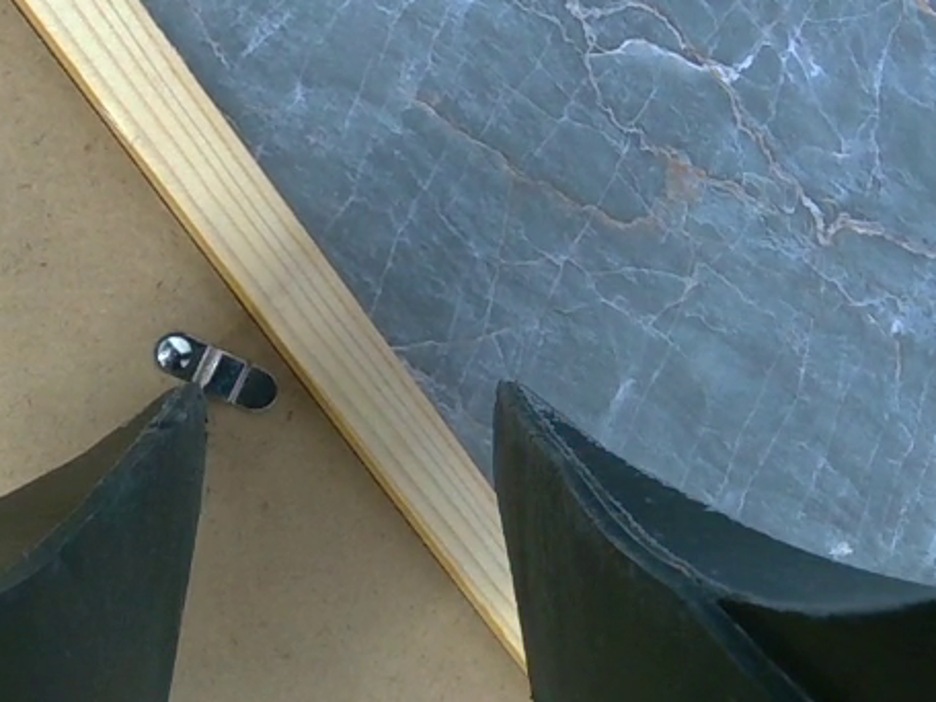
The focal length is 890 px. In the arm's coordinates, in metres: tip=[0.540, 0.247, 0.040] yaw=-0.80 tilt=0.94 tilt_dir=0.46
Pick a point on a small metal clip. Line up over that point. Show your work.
Small metal clip: pixel (187, 358)
Spot straight below the gripper: (328, 394)
Gap right in the image ≈ -0.023 m
Gap up in the image ≈ 0.007 m
Image right, in the arm's axes = (cos(yaw), sin(yaw)) = (cos(-0.80), sin(-0.80)) = (0.697, -0.717)
Image up, in the arm's axes = (-sin(yaw), cos(yaw)) = (0.717, 0.697)
Move = gap right · image right + gap up · image up = -0.023 · (0.697, -0.717) + 0.007 · (0.717, 0.697) = (-0.011, 0.021) m
Target = tip + move = (0.540, 0.247) + (-0.011, 0.021) = (0.529, 0.268) m
Distance to move = √((-0.011)² + 0.021²) = 0.024 m
Lined up to begin with (within 0.02 m)? 0.024 ≥ 0.02, so no
